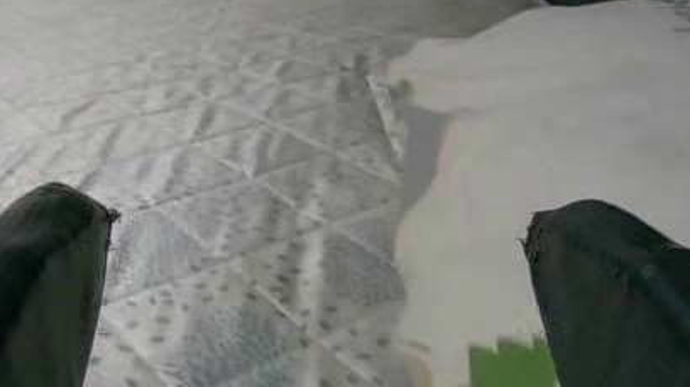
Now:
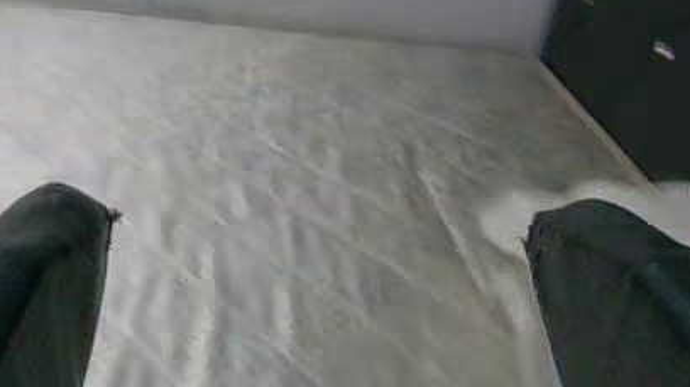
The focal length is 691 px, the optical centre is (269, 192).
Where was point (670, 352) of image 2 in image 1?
on the gripper
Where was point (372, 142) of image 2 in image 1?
[323, 55]
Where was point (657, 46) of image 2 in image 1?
out of view
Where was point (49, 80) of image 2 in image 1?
[9, 27]
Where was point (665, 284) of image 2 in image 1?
on the gripper
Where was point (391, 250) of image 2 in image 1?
[308, 129]
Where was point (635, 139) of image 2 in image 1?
hidden
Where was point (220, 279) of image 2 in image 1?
[109, 152]
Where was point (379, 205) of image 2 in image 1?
[310, 97]
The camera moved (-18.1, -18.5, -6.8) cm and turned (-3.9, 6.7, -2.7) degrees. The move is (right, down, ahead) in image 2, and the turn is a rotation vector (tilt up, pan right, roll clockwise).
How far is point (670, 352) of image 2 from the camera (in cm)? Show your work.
Match in image 1: it moves with the camera, so can't triangulate
Depth by eye ≈ 6.9 cm
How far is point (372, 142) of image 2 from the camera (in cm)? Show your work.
Match in image 1: (323, 55)
Lens distortion: small
Without the rotation = (323, 55) rotated by (3.9, -6.7, 2.7) degrees = (250, 7)
Shift in y = 7 − 142 = -135 px
Pixels from centre = 7 − 192 = -185 px
Depth = (focal length × move down − pixels from centre × move ahead) / shift = (691 × (-18.5) − (-185) × (-6.8)) / (-135) = (-12783.5 − 1258) / (-135) = -14041.5 / (-135) = 104.0 cm
